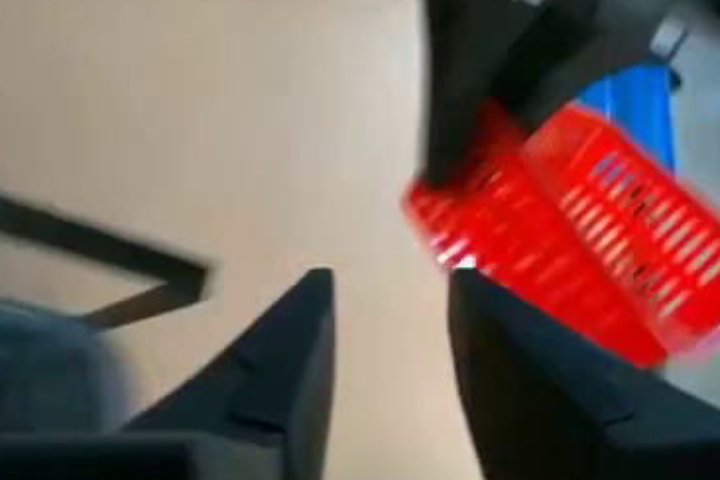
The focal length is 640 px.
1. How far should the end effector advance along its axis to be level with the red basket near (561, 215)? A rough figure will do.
about 8 centimetres
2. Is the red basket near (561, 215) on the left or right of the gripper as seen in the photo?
right
